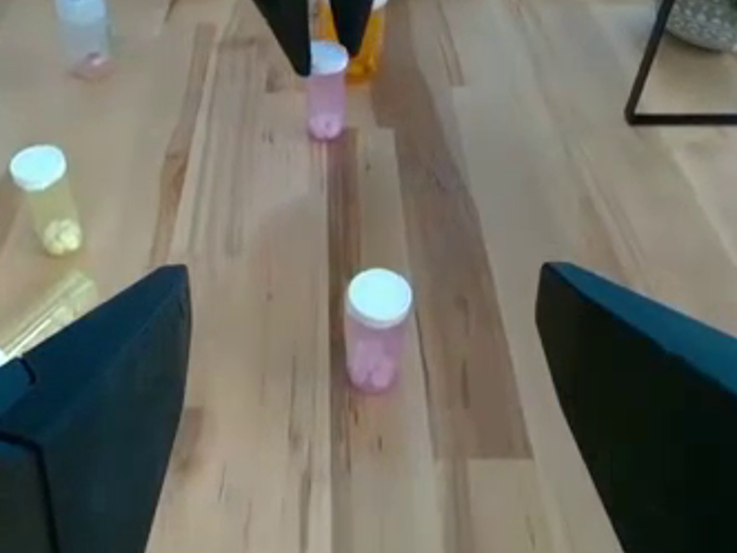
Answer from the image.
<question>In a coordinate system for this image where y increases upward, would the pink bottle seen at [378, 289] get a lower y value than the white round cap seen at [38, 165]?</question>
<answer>yes</answer>
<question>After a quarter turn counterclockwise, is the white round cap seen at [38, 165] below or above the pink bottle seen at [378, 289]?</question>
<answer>below</answer>
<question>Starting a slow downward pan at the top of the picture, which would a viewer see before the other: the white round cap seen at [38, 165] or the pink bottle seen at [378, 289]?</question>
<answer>the white round cap</answer>
